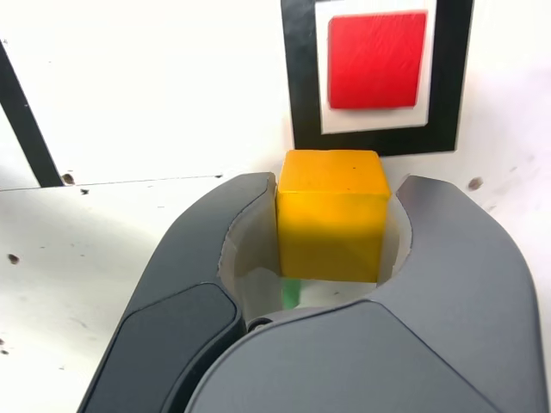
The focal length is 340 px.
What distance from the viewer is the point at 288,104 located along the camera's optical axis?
200 millimetres

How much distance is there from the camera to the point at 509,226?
0.220m

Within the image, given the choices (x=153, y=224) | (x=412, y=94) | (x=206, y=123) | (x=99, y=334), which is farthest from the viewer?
(x=99, y=334)

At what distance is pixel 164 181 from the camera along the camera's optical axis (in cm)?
23.2

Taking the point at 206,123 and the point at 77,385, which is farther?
the point at 77,385

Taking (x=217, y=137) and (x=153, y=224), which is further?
(x=153, y=224)

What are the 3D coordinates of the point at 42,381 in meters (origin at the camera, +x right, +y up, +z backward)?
(-0.247, -0.187, -0.357)

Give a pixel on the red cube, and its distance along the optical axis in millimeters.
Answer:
(376,58), 150 millimeters

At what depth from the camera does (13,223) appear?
0.263 meters

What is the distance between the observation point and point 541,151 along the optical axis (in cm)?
19.7

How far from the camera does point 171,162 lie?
225mm

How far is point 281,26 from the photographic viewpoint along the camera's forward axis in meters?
0.182

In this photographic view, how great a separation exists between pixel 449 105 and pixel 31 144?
27.2 centimetres

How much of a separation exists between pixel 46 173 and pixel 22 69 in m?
0.070

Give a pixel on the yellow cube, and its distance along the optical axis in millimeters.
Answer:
(331, 211), 113 millimeters

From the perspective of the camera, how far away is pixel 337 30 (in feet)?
0.483

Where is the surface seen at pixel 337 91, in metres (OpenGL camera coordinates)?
(0.031, 0.054, -0.158)

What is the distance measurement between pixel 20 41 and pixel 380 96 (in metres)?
0.212

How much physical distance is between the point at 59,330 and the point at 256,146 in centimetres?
26.7
